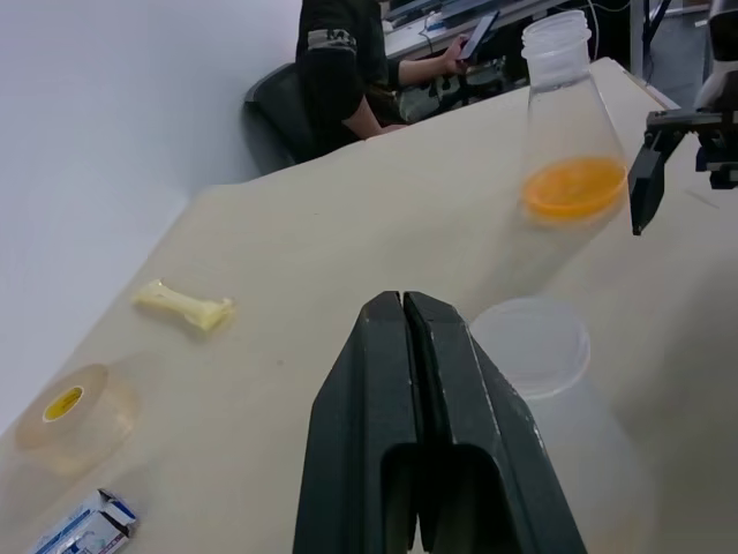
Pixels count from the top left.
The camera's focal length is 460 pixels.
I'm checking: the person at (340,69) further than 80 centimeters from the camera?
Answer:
Yes
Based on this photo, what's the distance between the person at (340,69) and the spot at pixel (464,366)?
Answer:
Approximately 110.5 centimeters
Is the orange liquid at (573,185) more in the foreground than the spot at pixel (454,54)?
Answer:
Yes
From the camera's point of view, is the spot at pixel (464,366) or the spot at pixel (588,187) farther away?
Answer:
The spot at pixel (588,187)
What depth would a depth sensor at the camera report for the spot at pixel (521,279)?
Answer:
Approximately 39.2 centimeters
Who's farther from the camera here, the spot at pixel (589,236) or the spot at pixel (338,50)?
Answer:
The spot at pixel (338,50)
